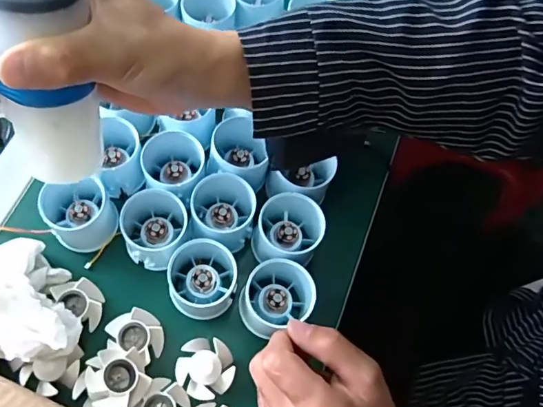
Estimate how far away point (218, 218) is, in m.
0.362
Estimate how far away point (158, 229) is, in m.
0.352
